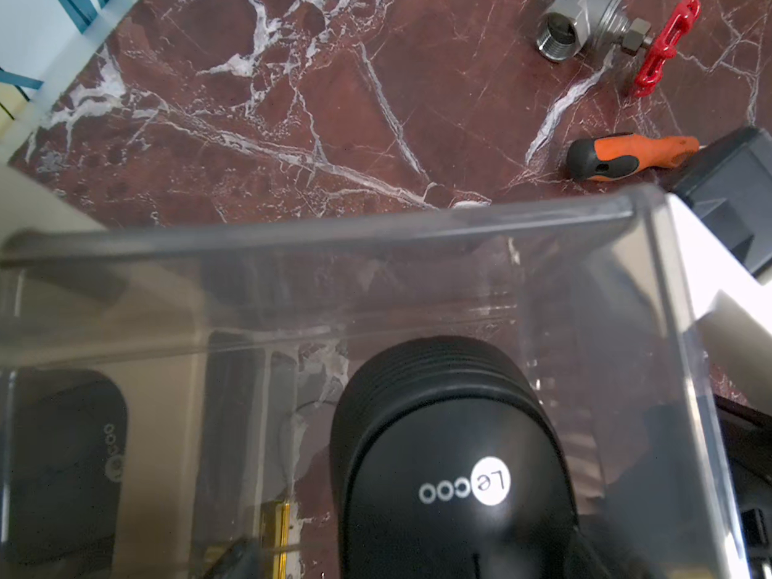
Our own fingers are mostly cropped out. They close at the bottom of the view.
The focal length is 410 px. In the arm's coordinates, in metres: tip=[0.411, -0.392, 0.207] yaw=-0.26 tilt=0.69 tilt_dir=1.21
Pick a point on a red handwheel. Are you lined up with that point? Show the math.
Red handwheel: pixel (685, 16)
Spot straight below the gripper: (389, 463)
Offset right in the image ≈ 0.198 m
Offset up in the image ≈ 0.275 m
Image right, in the arm's axes = (cos(yaw), sin(yaw)) = (cos(-0.26), sin(-0.26)) = (0.966, -0.257)
Image up, in the arm's axes = (-sin(yaw), cos(yaw)) = (0.257, 0.966)
Move = offset right × image right + offset up × image up = 0.198 × (0.966, -0.257) + 0.275 × (0.257, 0.966) = (0.262, 0.215) m
Goal = tip + move = (0.411, -0.392) + (0.262, 0.215) = (0.673, -0.177) m
Length of the move = √(0.262² + 0.215²) = 0.339 m
Lined up (within 0.02 m)? 0.339 ≥ 0.02, so no
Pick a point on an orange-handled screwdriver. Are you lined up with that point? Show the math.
Orange-handled screwdriver: pixel (607, 158)
Spot straight below the gripper: (389, 463)
Offset right in the image ≈ 0.154 m
Offset up in the image ≈ 0.197 m
Image right, in the arm's axes = (cos(yaw), sin(yaw)) = (cos(-0.26), sin(-0.26)) = (0.966, -0.257)
Image up, in the arm's axes = (-sin(yaw), cos(yaw)) = (0.257, 0.966)
Move = offset right × image right + offset up × image up = 0.154 × (0.966, -0.257) + 0.197 × (0.257, 0.966) = (0.199, 0.151) m
Goal = tip + move = (0.411, -0.392) + (0.199, 0.151) = (0.610, -0.241) m
Length of the move = √(0.199² + 0.151²) = 0.250 m
Lined up (within 0.02 m)? 0.250 ≥ 0.02, so no
